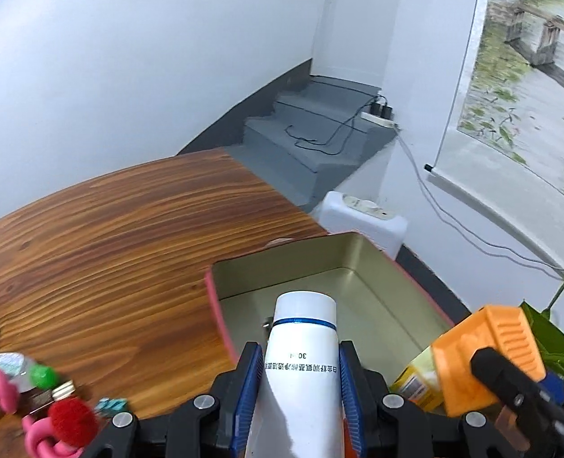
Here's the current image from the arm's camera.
farther from viewpoint pixel (287, 177) vs the white tube at (295, 393):
Pixel (287, 177).
farther from viewpoint pixel (374, 111) vs the container at (385, 276):
Pixel (374, 111).
farther from viewpoint the yellow carton at (414, 382) vs pixel (227, 196):
Pixel (227, 196).
farther from viewpoint pixel (132, 351) vs pixel (157, 232):
Pixel (157, 232).
farther from viewpoint pixel (272, 295) vs pixel (160, 246):
Pixel (160, 246).
